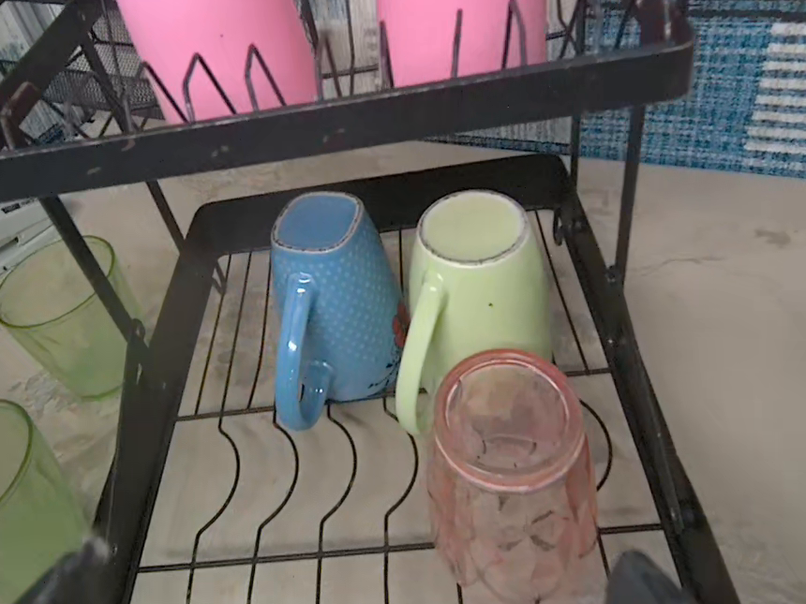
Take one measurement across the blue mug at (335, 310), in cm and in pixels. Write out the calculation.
True size ≈ 12.6 cm
Endpoints: (332, 190), (339, 402)
Size in pixels = √((339 - 332)² + (402 - 190)²) = 212 px
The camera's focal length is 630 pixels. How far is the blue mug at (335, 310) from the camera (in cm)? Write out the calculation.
Depth = focal length · true size / size in pixels = 630 · 12.6 / 212 = 37.4 cm
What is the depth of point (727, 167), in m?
0.547
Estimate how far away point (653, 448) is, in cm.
31.9
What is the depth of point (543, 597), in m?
0.305
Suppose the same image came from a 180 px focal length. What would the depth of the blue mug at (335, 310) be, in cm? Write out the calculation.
Depth = focal length · true size / size in pixels = 180 · 12.6 / 212 = 10.7 cm
